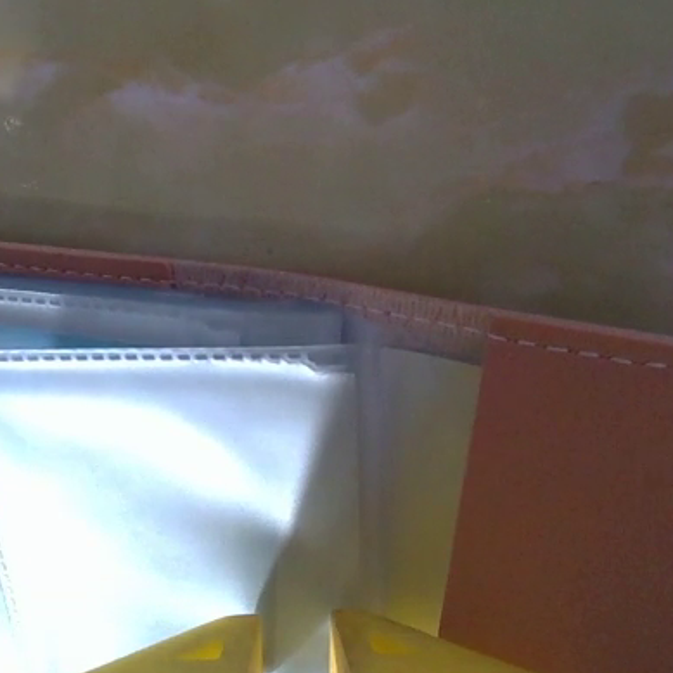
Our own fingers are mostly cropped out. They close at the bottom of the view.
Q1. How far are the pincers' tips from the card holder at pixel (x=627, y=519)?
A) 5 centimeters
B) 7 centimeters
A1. A

